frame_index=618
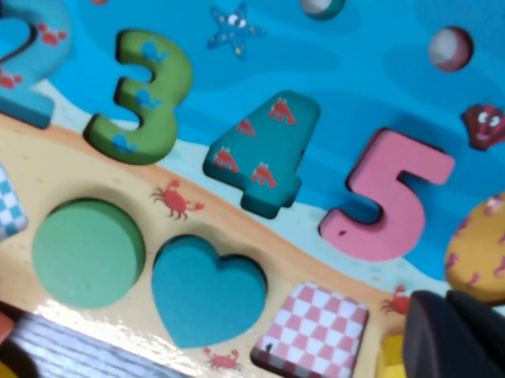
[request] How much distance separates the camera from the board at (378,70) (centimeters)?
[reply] Approximately 13.6 cm
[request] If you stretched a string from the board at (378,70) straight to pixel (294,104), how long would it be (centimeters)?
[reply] Approximately 2.5 cm
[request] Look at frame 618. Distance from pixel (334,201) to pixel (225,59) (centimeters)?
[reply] Approximately 5.3 cm
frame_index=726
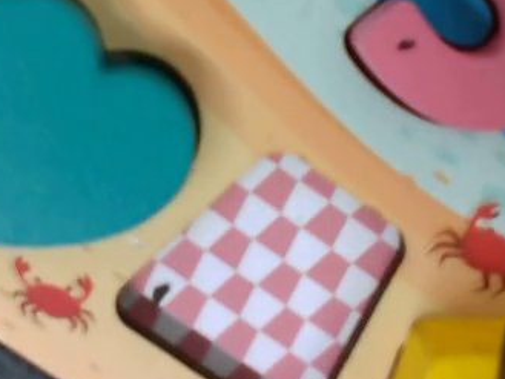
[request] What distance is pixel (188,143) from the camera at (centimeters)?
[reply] Approximately 12.1 cm
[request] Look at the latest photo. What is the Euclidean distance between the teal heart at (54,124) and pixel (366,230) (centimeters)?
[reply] Approximately 4.7 cm
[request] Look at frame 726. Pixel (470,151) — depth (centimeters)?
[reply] Approximately 12.9 cm
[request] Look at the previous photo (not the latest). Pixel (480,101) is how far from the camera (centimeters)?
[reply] Approximately 13.6 cm
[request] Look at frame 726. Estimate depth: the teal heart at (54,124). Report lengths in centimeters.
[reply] Approximately 11.9 cm
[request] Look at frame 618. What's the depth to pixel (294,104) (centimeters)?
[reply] Approximately 14.0 cm
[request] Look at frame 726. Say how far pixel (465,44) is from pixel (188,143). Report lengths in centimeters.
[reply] Approximately 3.9 cm
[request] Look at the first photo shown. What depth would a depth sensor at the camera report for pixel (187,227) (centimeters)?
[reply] Approximately 15.0 cm
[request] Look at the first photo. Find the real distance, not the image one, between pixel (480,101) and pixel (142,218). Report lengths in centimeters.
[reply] Approximately 10.5 cm
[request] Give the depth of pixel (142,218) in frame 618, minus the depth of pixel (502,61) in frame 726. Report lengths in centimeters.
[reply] 3.0 cm
